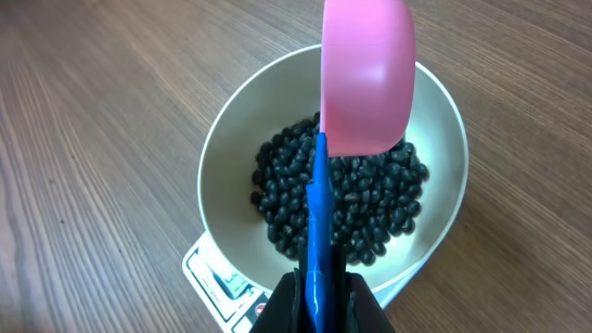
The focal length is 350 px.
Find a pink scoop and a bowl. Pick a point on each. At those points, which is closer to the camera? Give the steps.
Pink scoop: pixel (368, 39), depth ≈ 13.2 cm
Bowl: pixel (274, 99), depth ≈ 26.8 cm
Depths: 13.2 < 26.8
Answer: pink scoop
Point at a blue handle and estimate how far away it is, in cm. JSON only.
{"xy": [320, 191], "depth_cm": 9.5}
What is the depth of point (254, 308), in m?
0.275
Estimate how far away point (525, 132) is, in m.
0.285
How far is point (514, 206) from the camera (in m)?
0.267
